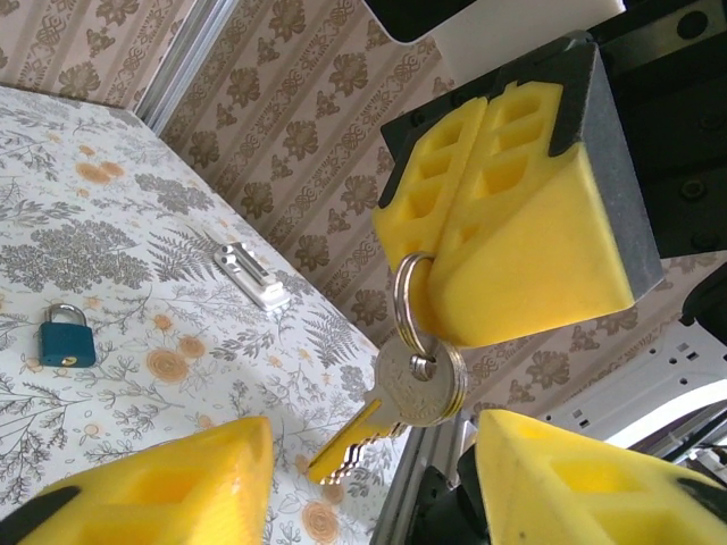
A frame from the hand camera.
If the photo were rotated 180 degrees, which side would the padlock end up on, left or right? Right.
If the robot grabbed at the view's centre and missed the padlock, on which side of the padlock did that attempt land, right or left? Right.
